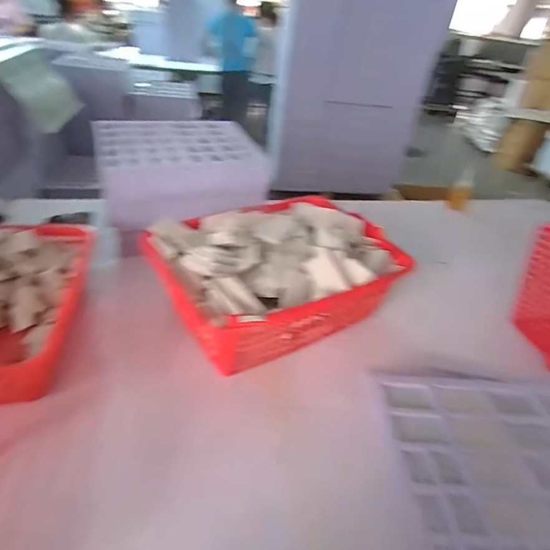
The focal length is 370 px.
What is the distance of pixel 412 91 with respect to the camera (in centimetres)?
195.0

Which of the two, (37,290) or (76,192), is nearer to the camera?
(37,290)

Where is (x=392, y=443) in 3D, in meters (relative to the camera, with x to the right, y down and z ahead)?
(0.199, 0.284, 0.618)

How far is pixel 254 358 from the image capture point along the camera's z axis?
2.341 ft

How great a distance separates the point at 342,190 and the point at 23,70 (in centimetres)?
153.4

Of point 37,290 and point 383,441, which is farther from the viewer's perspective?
point 37,290

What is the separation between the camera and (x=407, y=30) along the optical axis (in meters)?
1.682

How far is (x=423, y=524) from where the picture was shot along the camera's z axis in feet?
1.760

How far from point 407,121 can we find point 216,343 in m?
1.898

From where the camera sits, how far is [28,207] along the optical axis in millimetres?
1182

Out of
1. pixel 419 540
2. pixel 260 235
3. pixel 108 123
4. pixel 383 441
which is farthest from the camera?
pixel 108 123

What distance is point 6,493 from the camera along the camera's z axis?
0.529 meters

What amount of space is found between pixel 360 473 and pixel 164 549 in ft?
1.083

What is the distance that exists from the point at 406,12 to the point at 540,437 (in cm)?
178.0

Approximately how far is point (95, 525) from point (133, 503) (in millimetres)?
57

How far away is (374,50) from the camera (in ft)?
5.780

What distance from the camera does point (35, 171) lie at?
1.520 metres

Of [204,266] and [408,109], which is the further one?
[408,109]

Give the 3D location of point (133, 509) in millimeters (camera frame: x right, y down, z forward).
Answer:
(-215, 355, 554)

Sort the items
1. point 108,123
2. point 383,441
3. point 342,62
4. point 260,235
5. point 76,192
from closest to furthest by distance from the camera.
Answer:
point 383,441 → point 260,235 → point 108,123 → point 76,192 → point 342,62

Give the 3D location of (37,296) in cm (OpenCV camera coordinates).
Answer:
(-50.9, 4.6, 78.2)

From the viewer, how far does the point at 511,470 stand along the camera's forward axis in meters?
0.552

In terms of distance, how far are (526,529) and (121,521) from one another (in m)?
0.578
